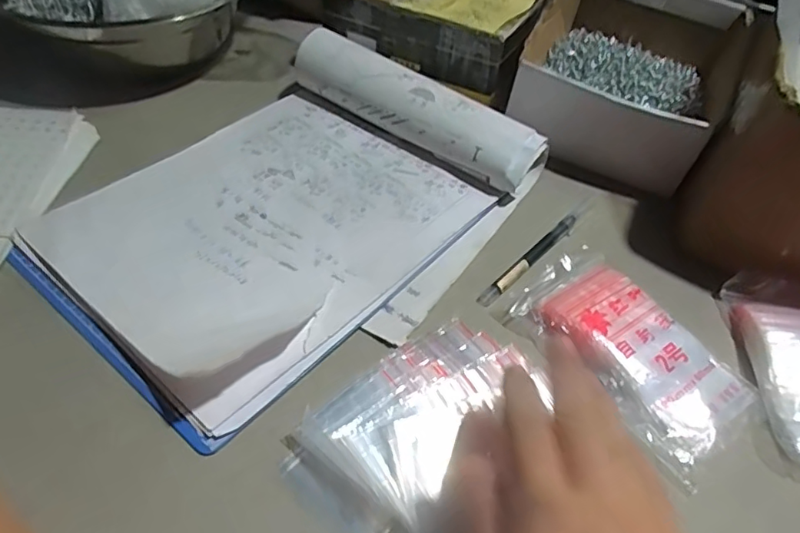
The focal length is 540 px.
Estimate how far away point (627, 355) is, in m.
0.33
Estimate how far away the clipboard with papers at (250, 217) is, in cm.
38.7
